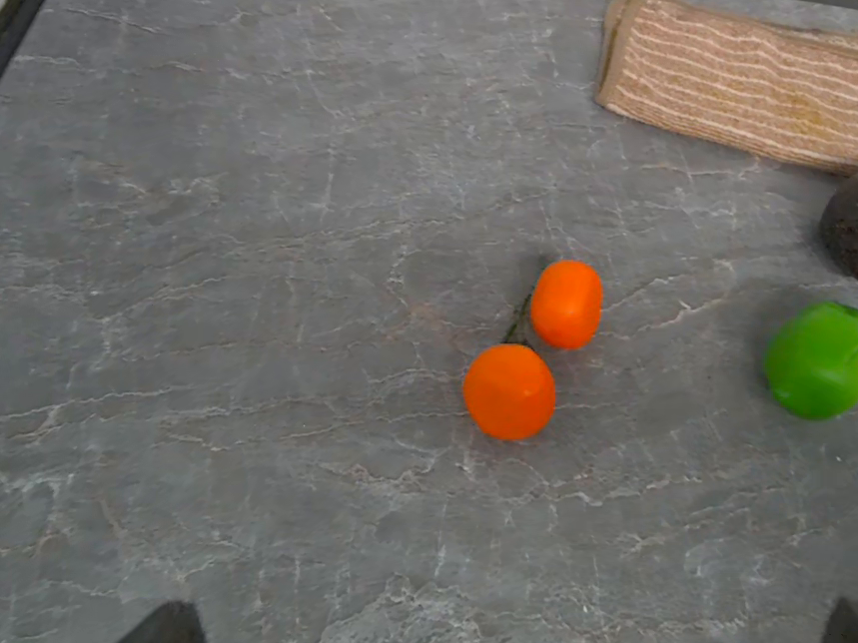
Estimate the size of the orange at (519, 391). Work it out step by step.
Physical size ≈ 4.2 cm
Edges: (463, 391), (554, 391)
Apparent size = 554 − 463 = 91 px
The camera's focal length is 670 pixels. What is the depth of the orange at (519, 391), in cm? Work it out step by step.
Depth = focal length × physical size / apparent size = 670 × 4.2 / 91 = 30.9 cm
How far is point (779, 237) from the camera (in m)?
0.414
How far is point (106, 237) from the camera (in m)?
0.356
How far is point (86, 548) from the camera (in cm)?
28.7
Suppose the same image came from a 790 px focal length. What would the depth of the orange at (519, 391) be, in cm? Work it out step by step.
Depth = focal length × physical size / apparent size = 790 × 4.2 / 91 = 36.5 cm
